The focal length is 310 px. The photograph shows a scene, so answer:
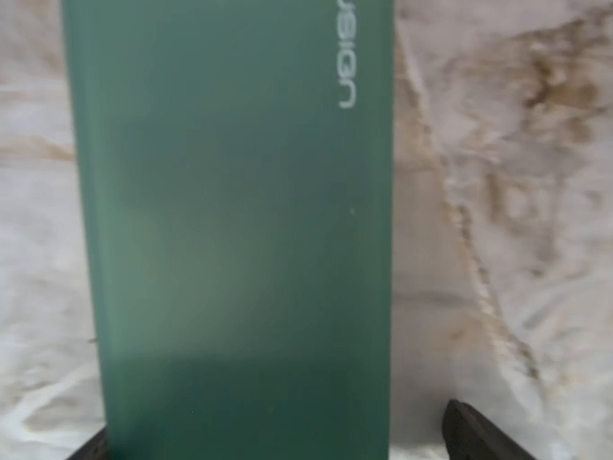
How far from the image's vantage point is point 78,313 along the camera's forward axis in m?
0.095

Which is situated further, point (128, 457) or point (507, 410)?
point (507, 410)

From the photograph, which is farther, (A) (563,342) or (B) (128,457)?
(A) (563,342)

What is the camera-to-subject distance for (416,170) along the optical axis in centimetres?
9.1

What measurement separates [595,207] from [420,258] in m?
0.051

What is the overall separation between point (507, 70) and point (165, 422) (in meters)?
0.123

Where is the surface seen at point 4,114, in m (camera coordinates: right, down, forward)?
(-0.090, -0.032, 0.091)

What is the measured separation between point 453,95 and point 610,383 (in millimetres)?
95

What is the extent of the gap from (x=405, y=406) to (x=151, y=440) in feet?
0.241

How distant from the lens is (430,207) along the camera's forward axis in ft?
0.300

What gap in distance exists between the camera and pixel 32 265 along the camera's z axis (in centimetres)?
9.4

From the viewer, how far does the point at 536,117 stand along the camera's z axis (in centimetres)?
9.0

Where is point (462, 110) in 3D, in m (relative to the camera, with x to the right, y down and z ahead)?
(0.044, -0.031, 0.090)

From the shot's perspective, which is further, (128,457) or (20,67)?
(20,67)

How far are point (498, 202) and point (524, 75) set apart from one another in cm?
3.3

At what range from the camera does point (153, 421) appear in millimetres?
68

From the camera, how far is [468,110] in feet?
0.294

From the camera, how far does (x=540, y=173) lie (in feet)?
0.298

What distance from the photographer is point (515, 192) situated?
91 mm

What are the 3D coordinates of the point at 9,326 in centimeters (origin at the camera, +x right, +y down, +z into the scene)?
(-9.7, 2.9, 9.5)

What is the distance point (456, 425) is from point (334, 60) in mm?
97
